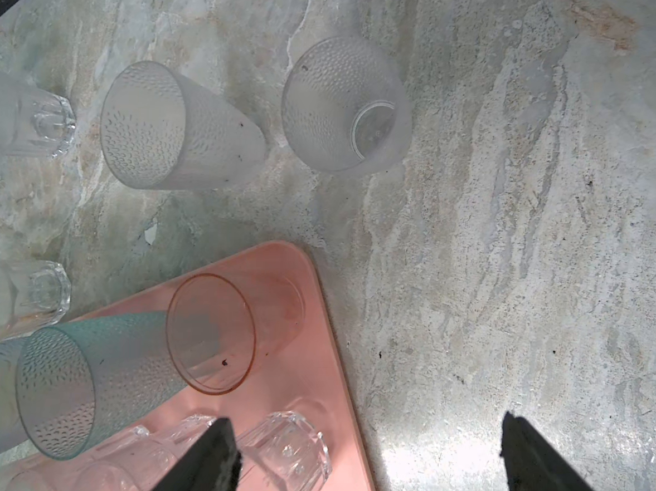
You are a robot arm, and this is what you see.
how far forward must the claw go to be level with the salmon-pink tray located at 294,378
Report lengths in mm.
Still 160 mm.
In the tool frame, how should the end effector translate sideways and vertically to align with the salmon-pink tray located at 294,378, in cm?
Shift 5.7 cm to the left and 15.5 cm down.
